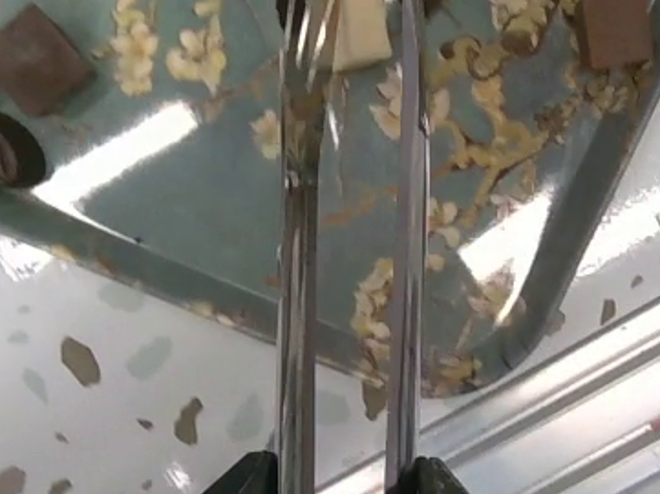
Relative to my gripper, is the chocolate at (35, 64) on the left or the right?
Left
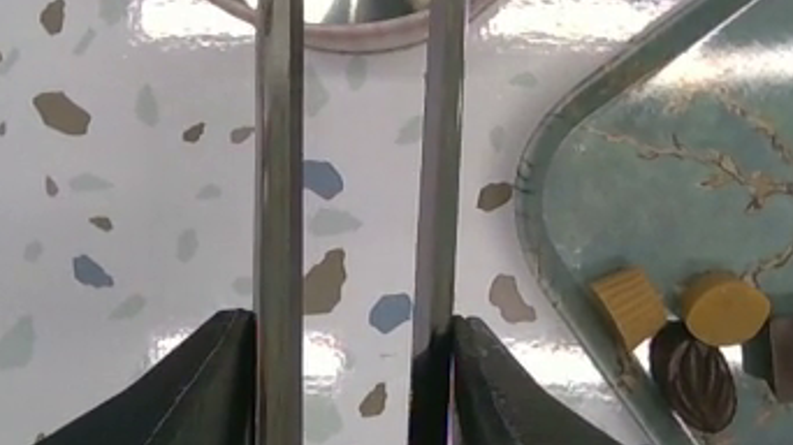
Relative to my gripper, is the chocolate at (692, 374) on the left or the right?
Right
